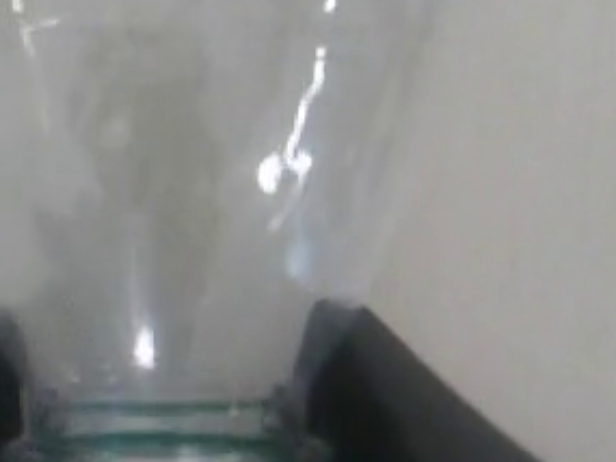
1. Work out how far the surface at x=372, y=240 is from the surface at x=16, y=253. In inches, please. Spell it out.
two inches
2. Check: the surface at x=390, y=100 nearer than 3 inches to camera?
no
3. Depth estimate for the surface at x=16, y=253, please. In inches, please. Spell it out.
six inches
